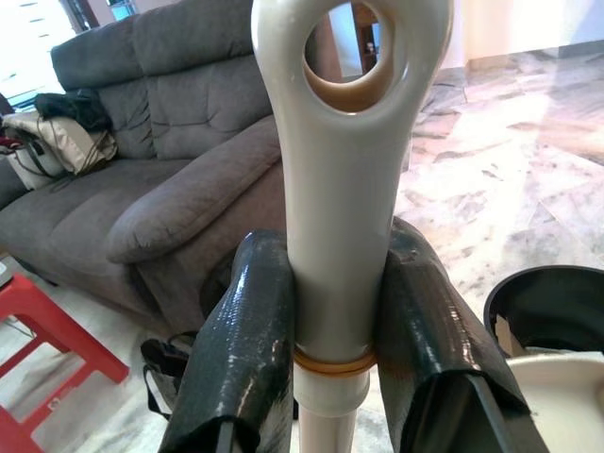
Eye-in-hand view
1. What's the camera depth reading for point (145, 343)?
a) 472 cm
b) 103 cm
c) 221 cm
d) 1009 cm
b
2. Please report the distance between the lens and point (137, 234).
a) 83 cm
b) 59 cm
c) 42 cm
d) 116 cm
a
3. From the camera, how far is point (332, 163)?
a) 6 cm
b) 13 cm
a
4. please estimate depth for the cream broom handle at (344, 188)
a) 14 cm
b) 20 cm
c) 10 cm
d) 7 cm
d
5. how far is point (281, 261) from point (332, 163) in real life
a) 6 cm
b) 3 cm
b
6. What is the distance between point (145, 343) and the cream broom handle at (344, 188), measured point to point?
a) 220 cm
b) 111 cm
b
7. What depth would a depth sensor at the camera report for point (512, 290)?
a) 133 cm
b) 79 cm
b
